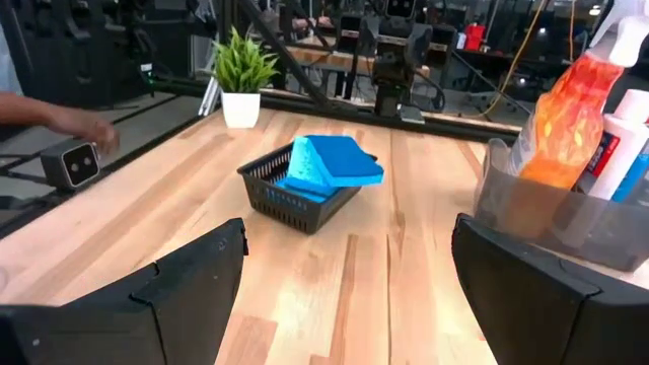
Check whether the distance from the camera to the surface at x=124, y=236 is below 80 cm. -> yes
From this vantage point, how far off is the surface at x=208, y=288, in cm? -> 7.8 cm
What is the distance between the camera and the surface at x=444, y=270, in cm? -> 34.3 cm
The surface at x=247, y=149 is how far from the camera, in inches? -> 21.8 in
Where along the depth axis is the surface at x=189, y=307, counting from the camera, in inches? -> 2.7 in
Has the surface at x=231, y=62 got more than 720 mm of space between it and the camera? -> no
